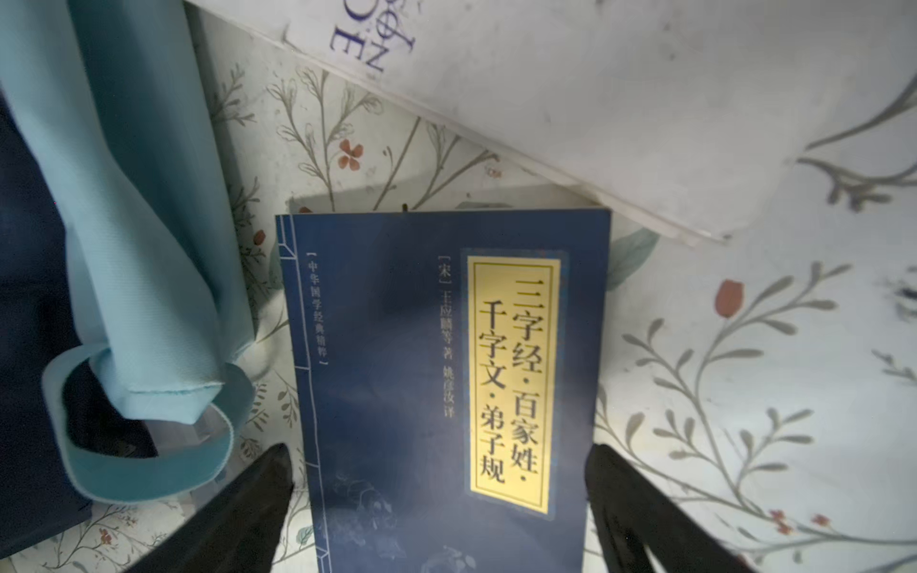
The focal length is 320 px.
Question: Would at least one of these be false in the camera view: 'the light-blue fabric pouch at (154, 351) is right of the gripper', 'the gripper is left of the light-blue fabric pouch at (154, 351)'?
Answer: yes

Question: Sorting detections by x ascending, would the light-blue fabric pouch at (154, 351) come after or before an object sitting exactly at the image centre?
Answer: before

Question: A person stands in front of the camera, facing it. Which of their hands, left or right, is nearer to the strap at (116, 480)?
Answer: right

